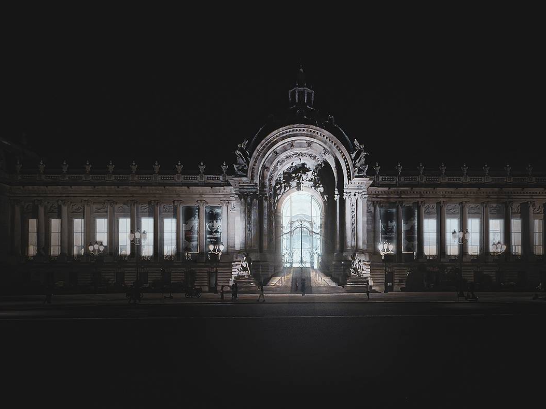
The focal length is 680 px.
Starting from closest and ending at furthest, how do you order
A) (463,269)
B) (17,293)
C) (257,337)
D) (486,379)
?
(486,379), (257,337), (17,293), (463,269)

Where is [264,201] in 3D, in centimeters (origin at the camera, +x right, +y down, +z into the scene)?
(-66, -23, 5531)

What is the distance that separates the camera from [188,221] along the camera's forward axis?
58754 millimetres

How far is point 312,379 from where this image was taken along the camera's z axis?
11.9m

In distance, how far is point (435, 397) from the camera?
10.4 meters

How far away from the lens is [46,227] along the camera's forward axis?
2301 inches

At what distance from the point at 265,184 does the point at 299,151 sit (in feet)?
13.4

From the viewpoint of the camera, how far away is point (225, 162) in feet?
205

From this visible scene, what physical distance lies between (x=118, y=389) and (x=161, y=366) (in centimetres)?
208

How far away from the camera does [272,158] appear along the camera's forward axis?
182ft

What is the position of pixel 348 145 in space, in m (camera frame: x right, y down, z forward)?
(5.96, -4.63, 53.40)

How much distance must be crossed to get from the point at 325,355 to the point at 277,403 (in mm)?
4465

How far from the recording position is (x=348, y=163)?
53.2m

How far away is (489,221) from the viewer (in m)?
58.2

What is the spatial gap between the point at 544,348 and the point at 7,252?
50.0 meters

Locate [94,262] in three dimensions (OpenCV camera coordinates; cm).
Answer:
(-1464, 474, 5667)

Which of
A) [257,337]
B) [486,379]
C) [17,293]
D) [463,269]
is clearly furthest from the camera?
[463,269]

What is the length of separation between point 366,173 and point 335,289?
15.2 m

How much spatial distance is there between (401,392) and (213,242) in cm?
4779

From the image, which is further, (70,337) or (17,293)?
(17,293)

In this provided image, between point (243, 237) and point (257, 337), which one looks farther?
point (243, 237)

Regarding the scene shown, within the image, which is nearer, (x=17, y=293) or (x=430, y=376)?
(x=430, y=376)

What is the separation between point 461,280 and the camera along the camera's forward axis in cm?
4007
